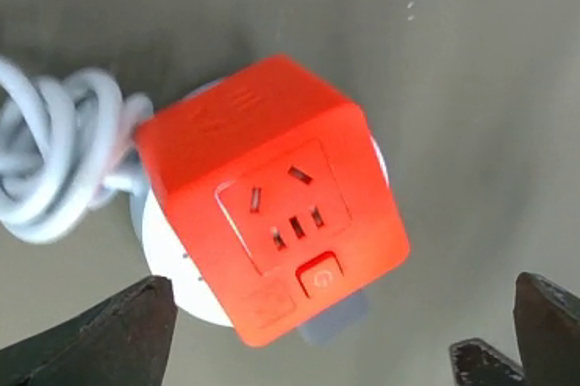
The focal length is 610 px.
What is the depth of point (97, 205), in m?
0.24
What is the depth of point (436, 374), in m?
0.37
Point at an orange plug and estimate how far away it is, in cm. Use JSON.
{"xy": [269, 183], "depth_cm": 16.3}
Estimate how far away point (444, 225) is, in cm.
31.7
